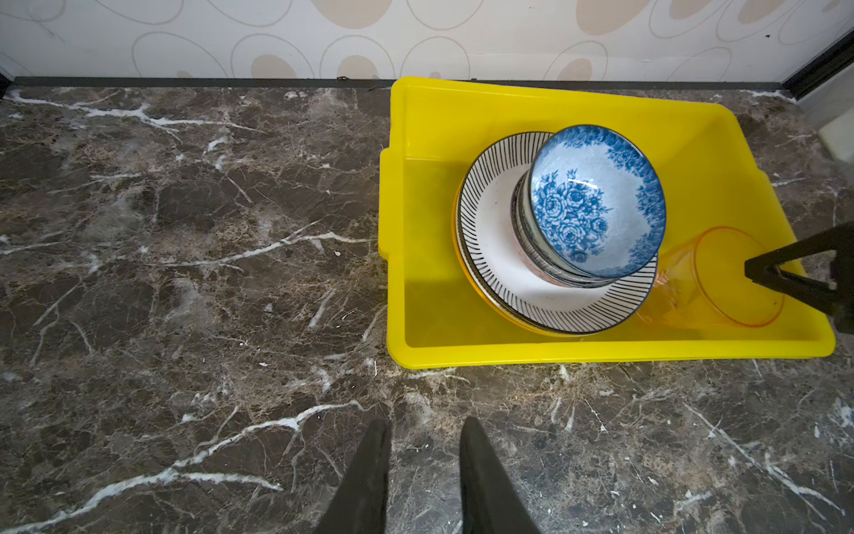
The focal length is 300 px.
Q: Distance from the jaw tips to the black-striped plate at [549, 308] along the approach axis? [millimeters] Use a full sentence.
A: Ignoring sideways offset, the black-striped plate at [549, 308] is ahead of the fingertips along the gripper's axis by 177 mm.
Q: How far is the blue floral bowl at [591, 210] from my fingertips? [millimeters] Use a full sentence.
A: The separation between the fingertips and the blue floral bowl at [591, 210] measures 263 mm.
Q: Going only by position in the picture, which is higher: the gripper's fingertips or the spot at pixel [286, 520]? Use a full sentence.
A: In the picture, the gripper's fingertips appear higher than the spot at pixel [286, 520].
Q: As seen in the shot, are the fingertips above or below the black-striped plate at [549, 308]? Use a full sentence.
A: The fingertips appear below the black-striped plate at [549, 308] in the shot.
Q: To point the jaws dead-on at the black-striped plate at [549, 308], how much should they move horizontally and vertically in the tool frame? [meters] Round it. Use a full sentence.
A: The gripper should go 0.12 m to the right and 0.08 m down.
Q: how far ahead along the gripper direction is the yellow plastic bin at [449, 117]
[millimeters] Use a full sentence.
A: Counting only the direction the gripper points, the yellow plastic bin at [449, 117] is ahead of the jaw tips by 281 mm.
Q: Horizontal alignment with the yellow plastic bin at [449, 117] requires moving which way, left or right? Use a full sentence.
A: For alignment with the yellow plastic bin at [449, 117], the direction of travel is right.
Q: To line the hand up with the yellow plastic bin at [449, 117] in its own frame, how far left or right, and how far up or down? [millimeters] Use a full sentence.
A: It's 30 mm to the right and 76 mm up in the gripper's frame.
